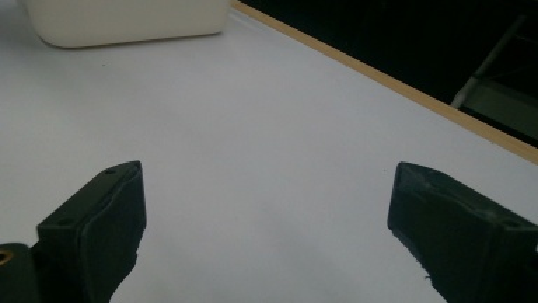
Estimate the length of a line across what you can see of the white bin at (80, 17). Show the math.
Real size ~ 22.8 cm
Opposite edges: (30, 18), (226, 18)
Apparent size = 226 - 30 = 196 px
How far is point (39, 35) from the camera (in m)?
0.320
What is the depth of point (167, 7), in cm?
35.9
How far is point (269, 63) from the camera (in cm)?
39.6
